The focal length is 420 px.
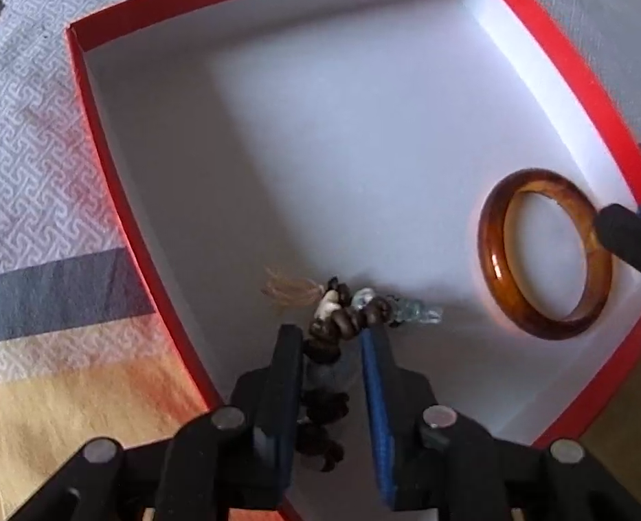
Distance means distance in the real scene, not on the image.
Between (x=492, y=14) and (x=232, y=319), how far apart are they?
7.83 inches

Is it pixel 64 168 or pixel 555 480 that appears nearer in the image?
pixel 555 480

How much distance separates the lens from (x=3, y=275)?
0.117 metres

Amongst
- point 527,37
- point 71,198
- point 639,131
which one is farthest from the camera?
point 639,131

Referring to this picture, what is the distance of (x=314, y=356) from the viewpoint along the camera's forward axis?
0.406 ft

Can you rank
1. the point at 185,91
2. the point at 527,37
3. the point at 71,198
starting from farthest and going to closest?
the point at 527,37, the point at 185,91, the point at 71,198

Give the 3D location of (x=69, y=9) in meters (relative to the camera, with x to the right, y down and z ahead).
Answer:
(-0.120, -0.115, 0.147)

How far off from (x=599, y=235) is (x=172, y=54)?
0.187 metres

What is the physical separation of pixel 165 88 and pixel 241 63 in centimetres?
3.3

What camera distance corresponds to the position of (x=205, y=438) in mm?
71

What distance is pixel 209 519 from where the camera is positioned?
5.3cm

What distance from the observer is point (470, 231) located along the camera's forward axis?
0.162m

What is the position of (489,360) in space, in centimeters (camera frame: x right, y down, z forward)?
(6.4, 3.9, 14.9)

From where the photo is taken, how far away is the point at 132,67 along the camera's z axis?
0.454 feet

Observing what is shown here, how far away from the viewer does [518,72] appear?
0.629 feet

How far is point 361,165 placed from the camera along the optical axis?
6.21 inches

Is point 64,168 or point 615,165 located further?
point 615,165

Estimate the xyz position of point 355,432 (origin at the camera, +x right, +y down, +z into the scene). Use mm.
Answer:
(11, 56, 129)

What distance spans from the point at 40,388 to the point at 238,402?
77 mm

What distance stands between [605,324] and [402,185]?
119 mm

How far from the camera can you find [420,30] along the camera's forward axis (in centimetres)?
18.5

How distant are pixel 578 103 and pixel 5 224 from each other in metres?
0.254
